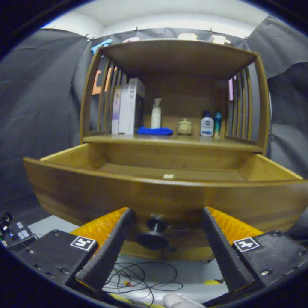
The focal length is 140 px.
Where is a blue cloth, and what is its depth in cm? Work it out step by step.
Position in the image: (154, 131)
Opposite edges: (137, 131), (172, 133)
Size in the image = √((172 − 137)² + (133 − 131)²) = 35 px
Actual size ≈ 14.9 cm
Distance from the camera = focal length × actual size ÷ size in the image = 140 × 14.9 ÷ 35 = 59.6 cm
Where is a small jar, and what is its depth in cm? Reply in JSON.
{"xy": [185, 127], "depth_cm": 62.7}
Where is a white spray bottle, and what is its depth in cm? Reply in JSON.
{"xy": [156, 113], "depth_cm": 64.1}
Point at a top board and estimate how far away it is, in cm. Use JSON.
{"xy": [178, 57], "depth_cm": 42.3}
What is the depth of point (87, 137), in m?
0.379
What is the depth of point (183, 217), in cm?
15.8
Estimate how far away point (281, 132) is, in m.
0.758
